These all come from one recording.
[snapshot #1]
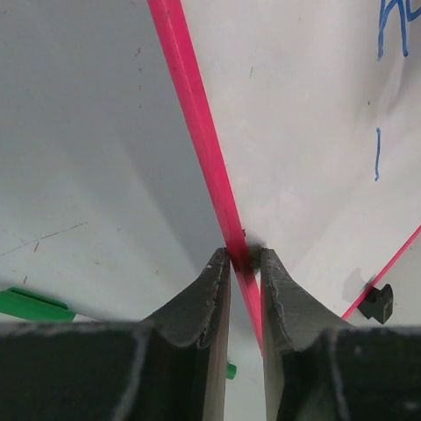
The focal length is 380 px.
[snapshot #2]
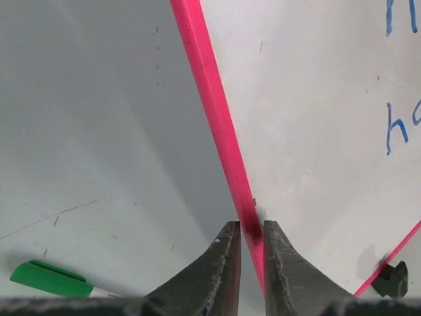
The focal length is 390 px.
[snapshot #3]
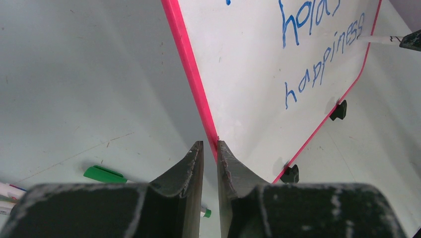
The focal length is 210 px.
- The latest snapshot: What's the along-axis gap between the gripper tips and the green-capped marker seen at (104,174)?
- Approx. 18 millimetres.
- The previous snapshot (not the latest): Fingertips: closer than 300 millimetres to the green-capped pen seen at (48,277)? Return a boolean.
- True
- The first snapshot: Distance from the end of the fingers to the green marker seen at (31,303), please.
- Close to 136 millimetres.
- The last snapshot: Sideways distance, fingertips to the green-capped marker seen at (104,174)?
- Approximately 111 millimetres left.
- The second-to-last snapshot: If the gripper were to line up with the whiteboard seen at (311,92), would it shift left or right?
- Going by the photo, right.
